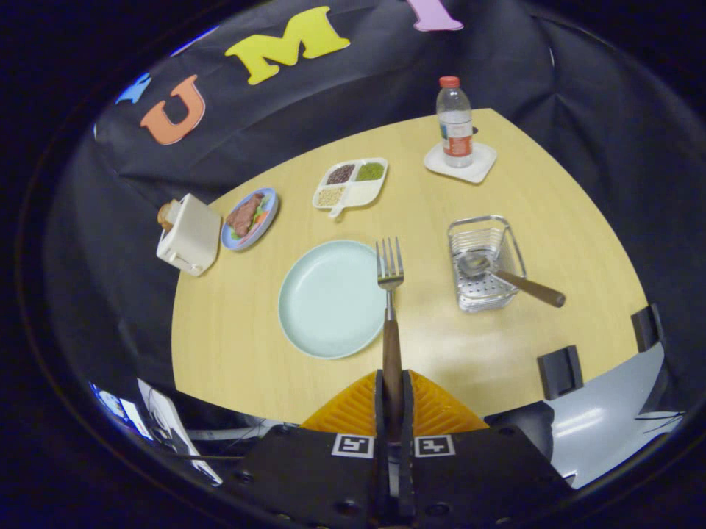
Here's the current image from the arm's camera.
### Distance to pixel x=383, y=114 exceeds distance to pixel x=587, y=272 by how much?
0.465 m

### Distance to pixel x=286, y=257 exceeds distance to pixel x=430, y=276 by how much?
0.146 m

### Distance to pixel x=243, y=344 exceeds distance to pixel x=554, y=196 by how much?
0.127 m

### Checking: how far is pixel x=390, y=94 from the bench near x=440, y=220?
0.635 m

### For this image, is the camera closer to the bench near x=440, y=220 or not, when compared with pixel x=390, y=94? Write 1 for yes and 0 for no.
1

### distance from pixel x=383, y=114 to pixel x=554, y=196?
0.670 m

